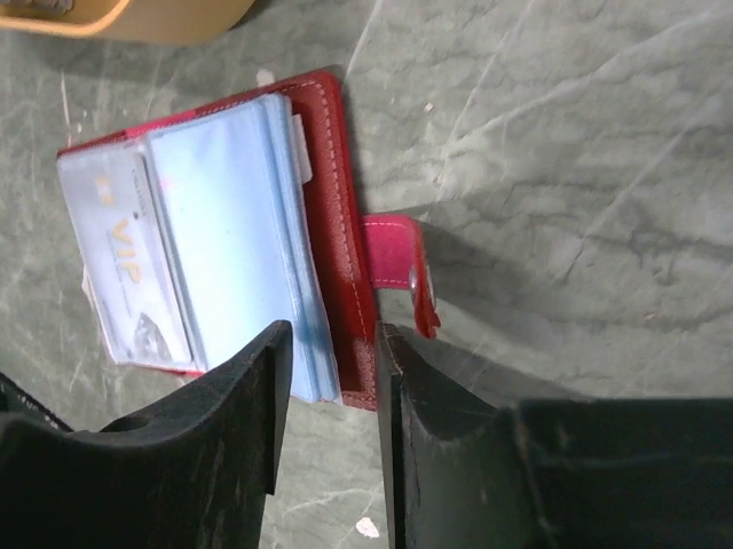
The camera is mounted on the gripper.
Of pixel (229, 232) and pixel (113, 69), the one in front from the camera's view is pixel (229, 232).
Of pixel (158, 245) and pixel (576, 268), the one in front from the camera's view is pixel (576, 268).
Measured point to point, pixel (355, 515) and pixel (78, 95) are 8.0in apart.
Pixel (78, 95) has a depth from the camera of 8.1in.
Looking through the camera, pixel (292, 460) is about 7.7in away.
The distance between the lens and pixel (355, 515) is 7.3in.
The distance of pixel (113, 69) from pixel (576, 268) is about 7.1in.
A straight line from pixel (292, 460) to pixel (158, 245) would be 3.9in long.
